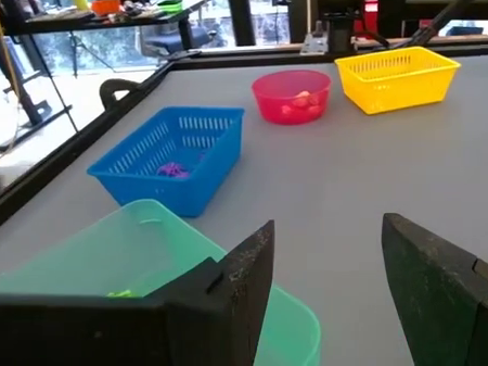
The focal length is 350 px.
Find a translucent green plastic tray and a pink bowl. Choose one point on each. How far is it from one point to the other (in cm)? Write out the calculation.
Translucent green plastic tray: at (141, 247), depth ≈ 28.3 cm
Pink bowl: at (273, 87), depth ≈ 56.2 cm
Difference across the image ≈ 21.8 cm
Depth difference = 56.2 − 28.3 = 27.9 cm
Distance = √(difference across the image² + depth difference²) = √(21.8² + 27.9²) = 35.4 cm
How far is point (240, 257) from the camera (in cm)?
7.6
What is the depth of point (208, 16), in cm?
268.2
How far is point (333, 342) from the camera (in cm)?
23.2
